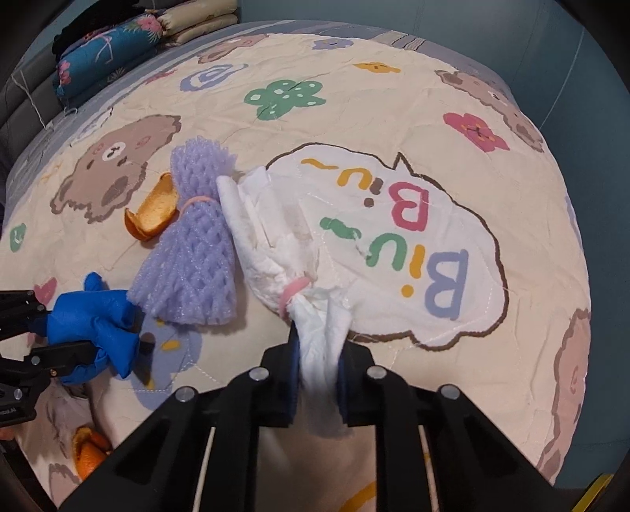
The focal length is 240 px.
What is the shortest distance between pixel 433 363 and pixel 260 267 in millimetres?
104

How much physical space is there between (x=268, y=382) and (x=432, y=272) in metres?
0.11

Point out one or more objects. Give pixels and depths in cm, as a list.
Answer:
- quilt [394, 99]: 22.1 cm

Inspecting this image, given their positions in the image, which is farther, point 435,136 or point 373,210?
point 435,136

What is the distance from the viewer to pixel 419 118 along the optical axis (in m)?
0.20

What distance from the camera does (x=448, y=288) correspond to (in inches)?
5.07

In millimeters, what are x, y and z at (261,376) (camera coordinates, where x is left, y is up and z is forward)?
(18, -37, 76)

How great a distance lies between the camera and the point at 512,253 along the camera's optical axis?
0.445 feet

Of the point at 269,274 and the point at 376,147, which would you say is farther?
the point at 376,147

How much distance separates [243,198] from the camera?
0.434 ft

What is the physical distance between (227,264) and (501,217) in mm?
202

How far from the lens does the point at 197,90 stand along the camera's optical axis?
25.9cm

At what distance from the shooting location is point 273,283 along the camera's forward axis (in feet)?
0.39

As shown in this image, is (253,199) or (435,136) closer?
(253,199)

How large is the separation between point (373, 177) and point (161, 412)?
18.5 cm

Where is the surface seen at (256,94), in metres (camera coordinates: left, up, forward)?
(0.070, 0.208, 0.231)

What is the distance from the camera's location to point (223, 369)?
115 mm

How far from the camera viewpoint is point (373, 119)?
0.667 feet
